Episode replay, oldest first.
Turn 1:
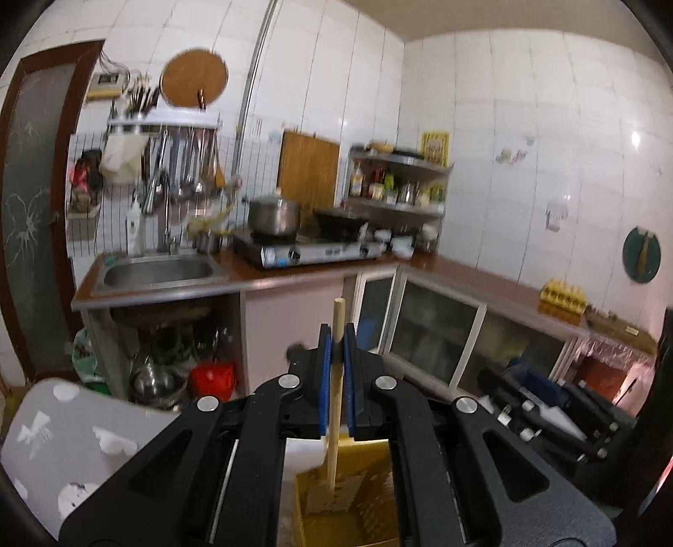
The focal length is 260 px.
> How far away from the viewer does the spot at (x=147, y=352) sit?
Roughly 1033 mm.
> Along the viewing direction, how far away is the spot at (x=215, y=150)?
Roughly 1116 mm.
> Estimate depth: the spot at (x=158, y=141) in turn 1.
Roughly 897 mm.
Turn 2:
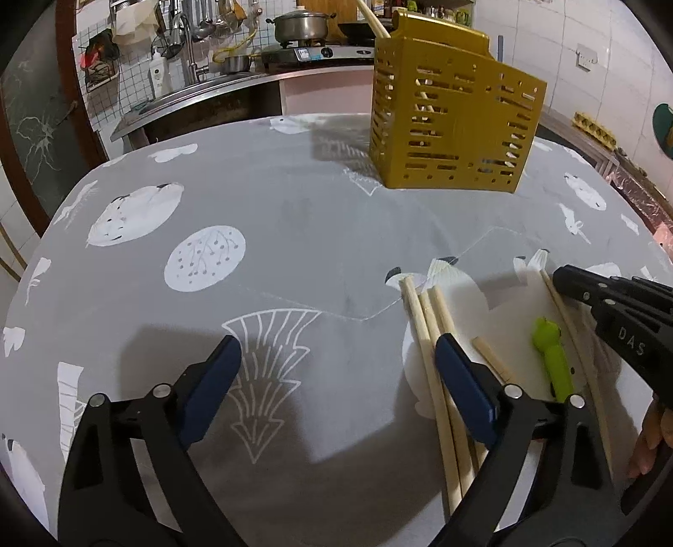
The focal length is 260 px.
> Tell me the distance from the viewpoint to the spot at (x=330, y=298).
Roughly 143 mm.
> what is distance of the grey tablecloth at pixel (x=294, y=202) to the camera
Roughly 197 mm.
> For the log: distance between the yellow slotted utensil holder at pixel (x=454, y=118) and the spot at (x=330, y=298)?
Roughly 169 mm.
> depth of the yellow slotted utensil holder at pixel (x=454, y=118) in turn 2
Roughly 167 mm.
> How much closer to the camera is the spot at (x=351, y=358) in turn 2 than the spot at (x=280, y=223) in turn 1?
990 mm.
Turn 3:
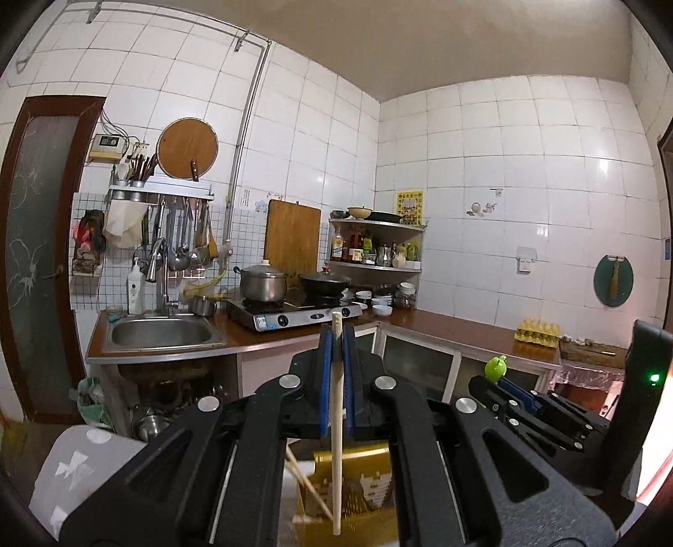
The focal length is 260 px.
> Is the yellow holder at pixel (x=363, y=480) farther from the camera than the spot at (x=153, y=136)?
Nope.
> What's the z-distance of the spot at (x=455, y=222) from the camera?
Roughly 1805 mm.
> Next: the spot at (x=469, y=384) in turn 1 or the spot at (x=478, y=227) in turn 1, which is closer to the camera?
The spot at (x=469, y=384) in turn 1.
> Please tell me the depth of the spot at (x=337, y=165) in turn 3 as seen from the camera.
Roughly 1996 mm.
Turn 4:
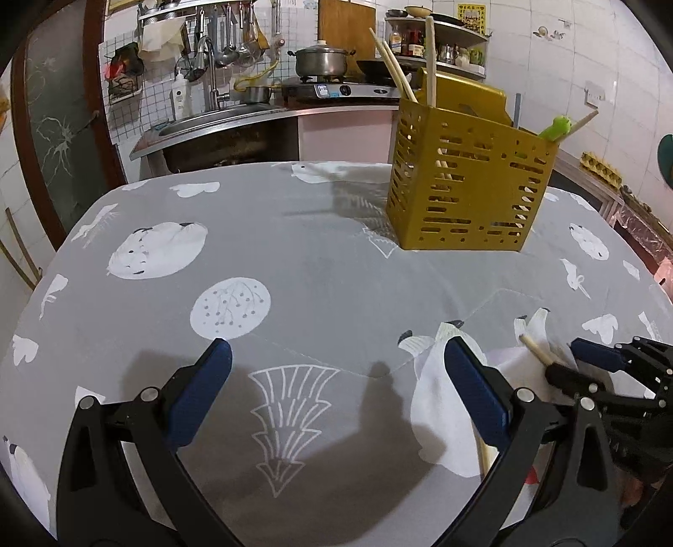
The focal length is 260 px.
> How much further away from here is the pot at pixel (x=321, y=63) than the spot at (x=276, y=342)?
Roughly 744 mm.
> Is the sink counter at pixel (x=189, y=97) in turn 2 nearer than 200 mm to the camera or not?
Nope.
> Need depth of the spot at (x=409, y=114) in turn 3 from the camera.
Roughly 2061 mm.
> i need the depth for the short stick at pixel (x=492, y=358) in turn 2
Roughly 116 mm.
